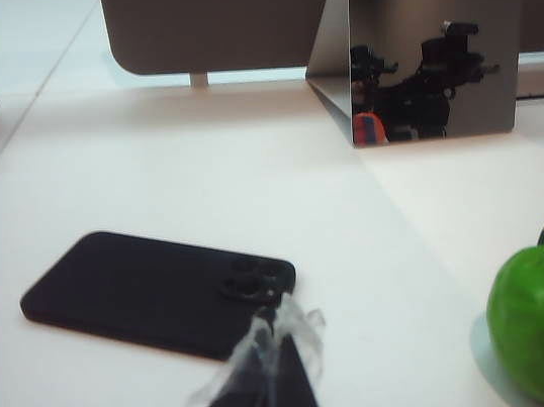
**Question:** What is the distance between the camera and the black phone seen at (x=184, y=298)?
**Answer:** Approx. 29.3 cm

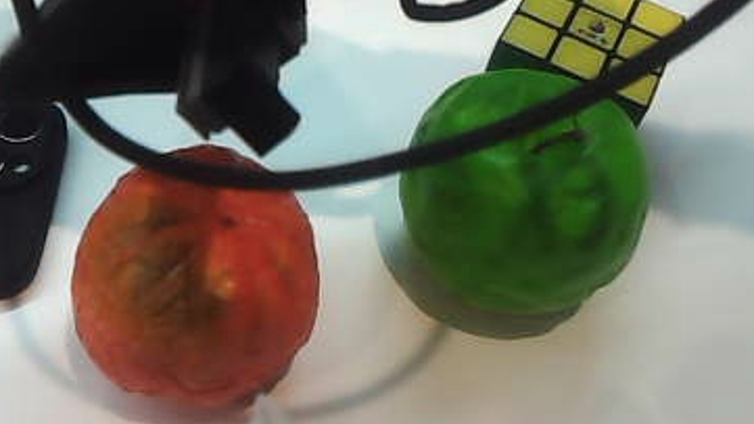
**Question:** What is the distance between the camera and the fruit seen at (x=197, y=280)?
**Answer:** Approx. 25.0 cm

